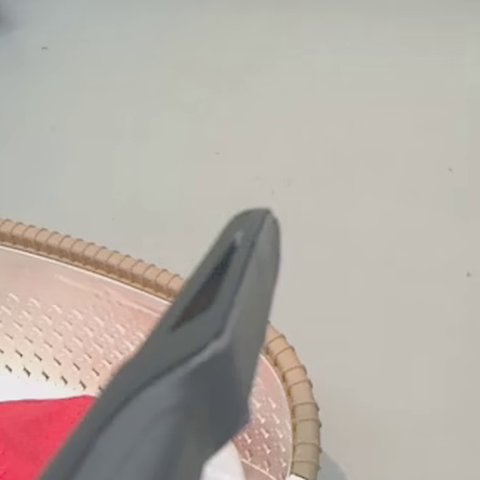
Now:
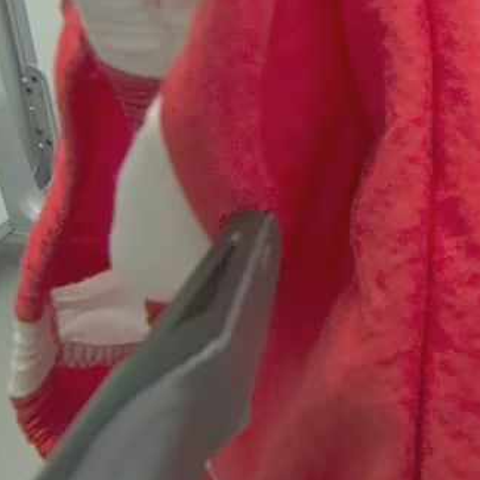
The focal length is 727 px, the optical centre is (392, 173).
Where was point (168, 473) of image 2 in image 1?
on the gripper
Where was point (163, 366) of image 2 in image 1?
on the gripper
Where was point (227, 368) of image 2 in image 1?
on the gripper
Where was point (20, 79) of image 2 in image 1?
out of view
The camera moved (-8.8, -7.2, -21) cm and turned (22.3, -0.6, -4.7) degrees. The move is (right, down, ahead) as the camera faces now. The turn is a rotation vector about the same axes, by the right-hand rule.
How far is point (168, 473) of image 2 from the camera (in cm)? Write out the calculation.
Match in image 1: it moves with the camera, so can't triangulate
Estimated depth ≈ 7.3 cm
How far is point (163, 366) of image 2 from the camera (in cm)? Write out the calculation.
Match in image 1: it moves with the camera, so can't triangulate
Estimated depth ≈ 8.2 cm
